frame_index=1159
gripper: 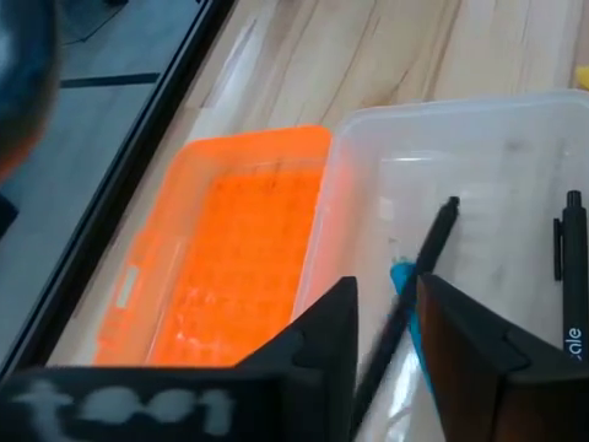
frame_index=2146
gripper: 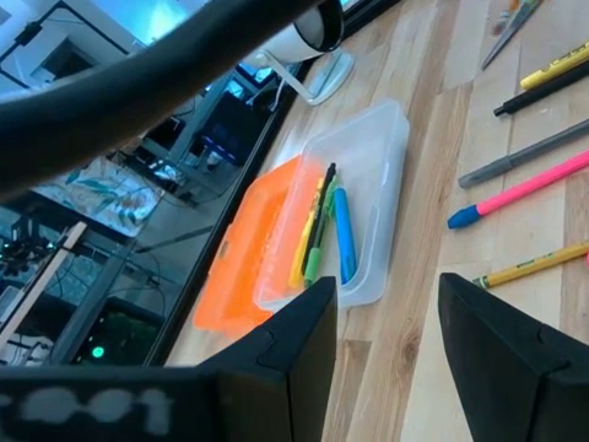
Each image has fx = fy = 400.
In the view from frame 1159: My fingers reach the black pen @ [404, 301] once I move one inch right, two inches down and three inches forward.
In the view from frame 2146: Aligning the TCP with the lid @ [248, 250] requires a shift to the left.
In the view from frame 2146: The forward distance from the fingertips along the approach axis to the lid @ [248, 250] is fifteen inches.
